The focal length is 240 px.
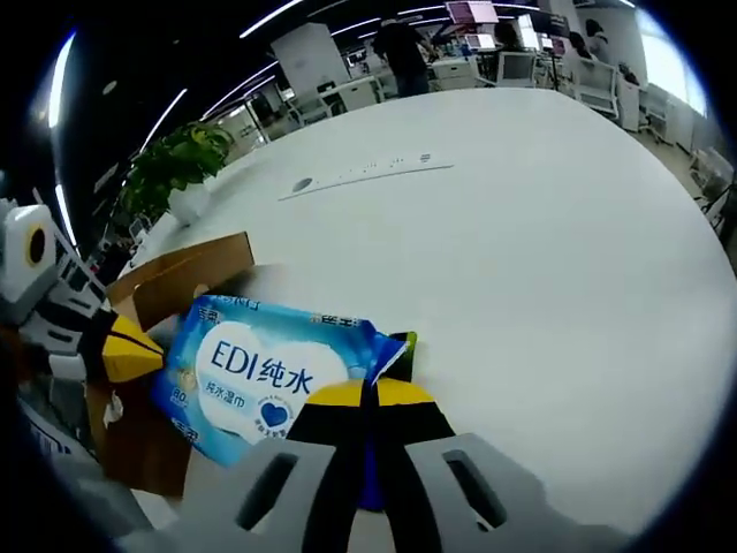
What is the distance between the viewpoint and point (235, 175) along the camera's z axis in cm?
73.7

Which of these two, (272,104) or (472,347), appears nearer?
(472,347)

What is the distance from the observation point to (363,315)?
0.182 metres

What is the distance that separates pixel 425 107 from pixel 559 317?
60.7cm

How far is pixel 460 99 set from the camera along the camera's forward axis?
0.503 m

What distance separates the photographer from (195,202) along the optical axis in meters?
0.558

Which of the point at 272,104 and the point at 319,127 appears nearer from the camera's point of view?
the point at 319,127

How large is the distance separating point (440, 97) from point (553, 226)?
634 millimetres

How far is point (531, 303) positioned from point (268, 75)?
652.6 cm

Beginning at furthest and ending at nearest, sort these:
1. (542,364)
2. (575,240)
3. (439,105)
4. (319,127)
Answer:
(319,127), (439,105), (575,240), (542,364)

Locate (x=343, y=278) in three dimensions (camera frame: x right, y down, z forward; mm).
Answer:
(-23, 5, 215)

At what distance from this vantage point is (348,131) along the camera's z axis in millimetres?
545

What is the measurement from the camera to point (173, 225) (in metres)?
0.744

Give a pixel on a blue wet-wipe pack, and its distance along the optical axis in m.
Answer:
(261,375), 0.120 m

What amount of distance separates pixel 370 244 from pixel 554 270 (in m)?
0.166

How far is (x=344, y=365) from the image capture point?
0.391 ft

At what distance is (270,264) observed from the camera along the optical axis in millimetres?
272

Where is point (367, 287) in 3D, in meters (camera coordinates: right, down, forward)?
(-0.001, 0.012, 0.198)

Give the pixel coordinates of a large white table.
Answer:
(518, 230)
